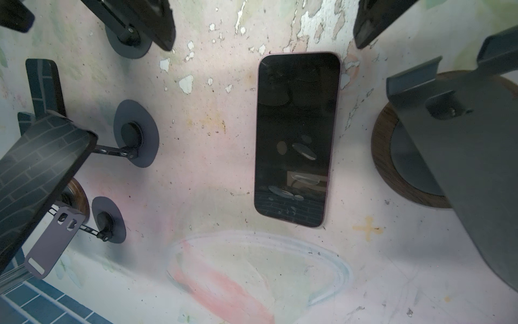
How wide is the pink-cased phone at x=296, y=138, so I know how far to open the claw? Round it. Roughly 7cm.
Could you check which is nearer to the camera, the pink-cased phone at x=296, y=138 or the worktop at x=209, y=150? The pink-cased phone.
